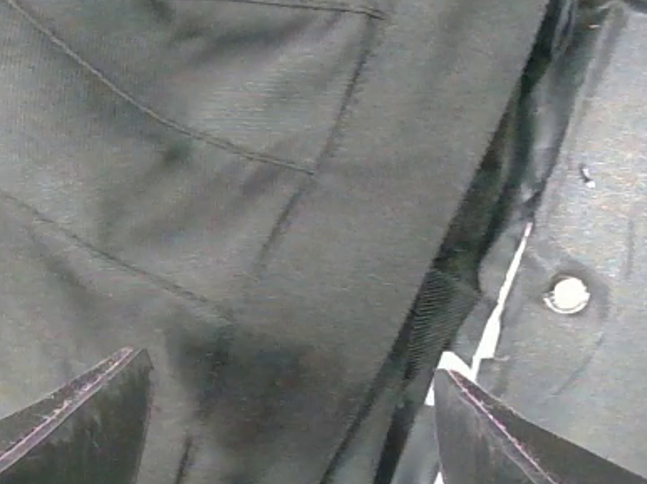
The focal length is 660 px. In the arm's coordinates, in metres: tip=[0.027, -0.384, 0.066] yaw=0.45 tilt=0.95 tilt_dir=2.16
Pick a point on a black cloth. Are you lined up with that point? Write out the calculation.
Black cloth: at (181, 129)
Where the gripper would land if lowered straight down: (290, 386)
Gap right in the picture ~ -0.029 m
Gap up in the picture ~ 0.064 m
Picture right, in the arm's axes = (cos(yaw), sin(yaw)) = (cos(0.45), sin(0.45)) = (0.900, 0.435)
Picture up, in the arm's axes = (-sin(yaw), cos(yaw)) = (-0.435, 0.900)
Move = gap right * picture right + gap up * picture up = -0.029 * (0.900, 0.435) + 0.064 * (-0.435, 0.900) = (-0.054, 0.045) m
New position = tip + move = (0.027, -0.384) + (-0.054, 0.045) = (-0.027, -0.339) m
Length of the move = sqrt((-0.054)**2 + 0.045**2) = 0.070 m
Lined up (within 0.02 m)? 0.070 >= 0.02, so no
